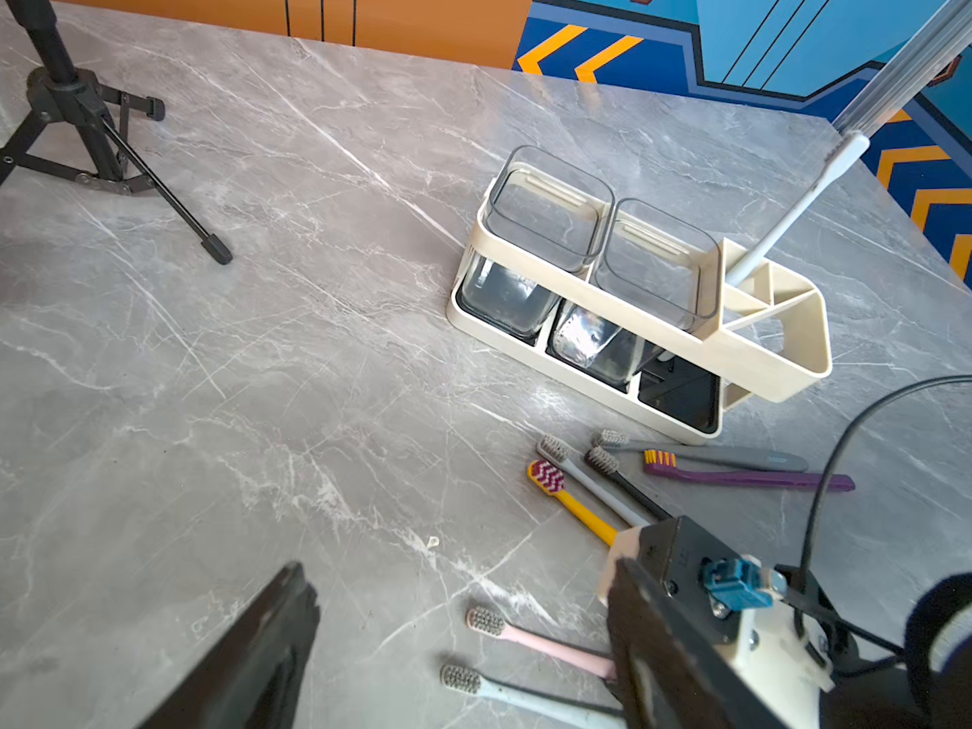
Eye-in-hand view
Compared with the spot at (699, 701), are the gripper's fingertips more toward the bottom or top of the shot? Top.
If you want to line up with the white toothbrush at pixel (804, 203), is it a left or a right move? Right.
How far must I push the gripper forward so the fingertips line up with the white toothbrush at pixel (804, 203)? 214 mm.
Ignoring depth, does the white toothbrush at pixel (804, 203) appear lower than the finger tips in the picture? No.
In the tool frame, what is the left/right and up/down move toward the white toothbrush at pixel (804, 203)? Right: 207 mm / up: 27 mm.
